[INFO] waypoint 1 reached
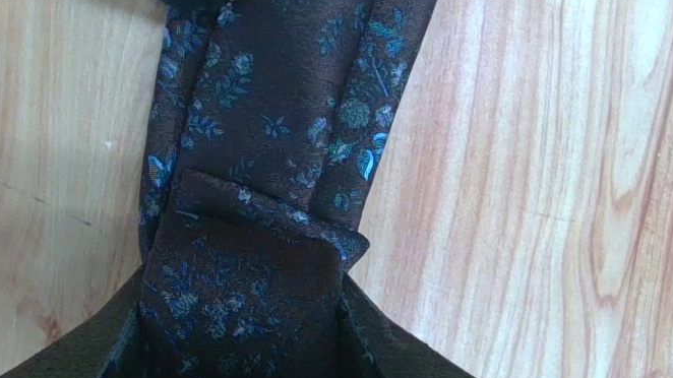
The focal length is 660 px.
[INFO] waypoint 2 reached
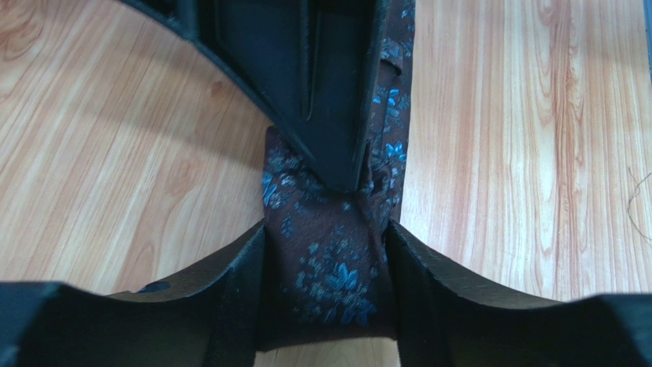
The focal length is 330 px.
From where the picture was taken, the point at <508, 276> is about 164 mm away.
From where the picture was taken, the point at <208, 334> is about 71 mm away.
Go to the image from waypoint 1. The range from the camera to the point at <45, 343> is 148 mm.
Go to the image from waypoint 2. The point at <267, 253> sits 128 mm from the camera.
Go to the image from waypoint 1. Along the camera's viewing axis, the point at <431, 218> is 162 mm out.
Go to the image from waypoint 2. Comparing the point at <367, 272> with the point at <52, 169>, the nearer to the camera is the point at <367, 272>.
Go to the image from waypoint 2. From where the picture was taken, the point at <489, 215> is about 172 mm away.
